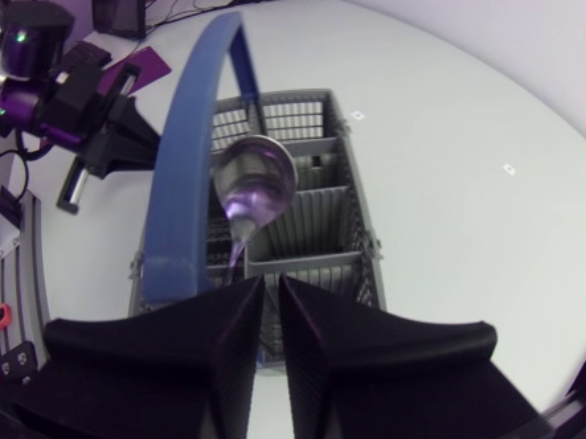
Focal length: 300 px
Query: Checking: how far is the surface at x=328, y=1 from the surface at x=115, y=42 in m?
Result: 0.710
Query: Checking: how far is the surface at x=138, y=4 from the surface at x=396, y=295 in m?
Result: 0.931
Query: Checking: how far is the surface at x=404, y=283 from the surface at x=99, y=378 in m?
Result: 0.279
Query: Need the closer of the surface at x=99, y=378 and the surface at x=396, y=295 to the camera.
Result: surface at x=99, y=378
